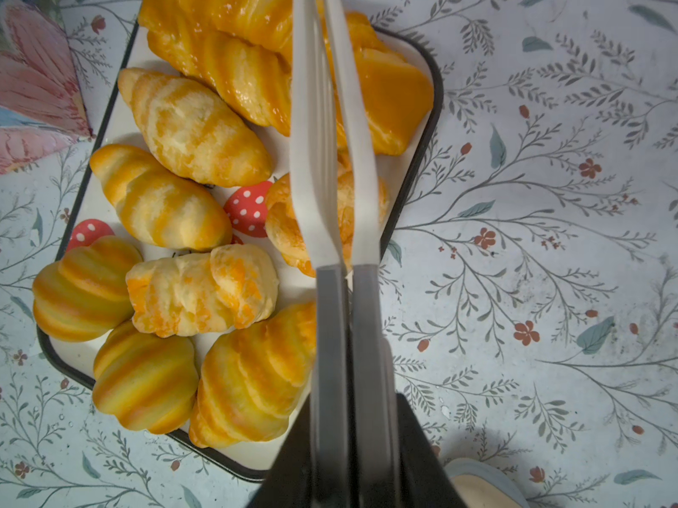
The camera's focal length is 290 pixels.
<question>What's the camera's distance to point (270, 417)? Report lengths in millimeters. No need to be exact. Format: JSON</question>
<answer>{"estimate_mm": 209}</answer>
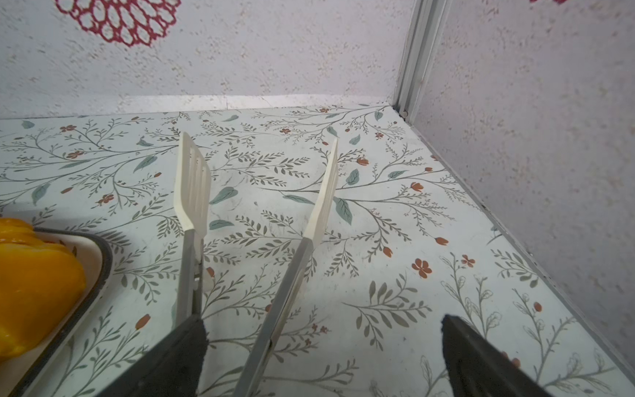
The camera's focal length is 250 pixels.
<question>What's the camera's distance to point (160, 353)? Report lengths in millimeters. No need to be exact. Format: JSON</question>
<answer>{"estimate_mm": 77}</answer>
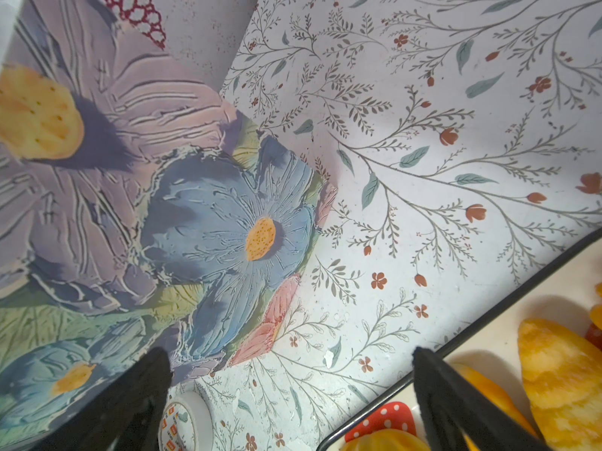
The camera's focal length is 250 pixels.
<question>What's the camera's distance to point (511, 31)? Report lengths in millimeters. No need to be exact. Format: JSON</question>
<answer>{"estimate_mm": 241}</answer>
